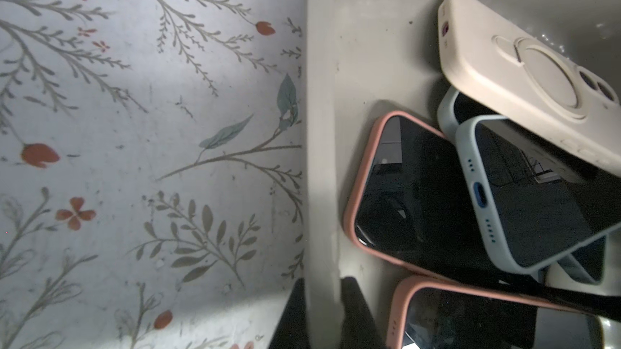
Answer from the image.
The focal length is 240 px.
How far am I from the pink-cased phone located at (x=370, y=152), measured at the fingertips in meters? 0.063 m
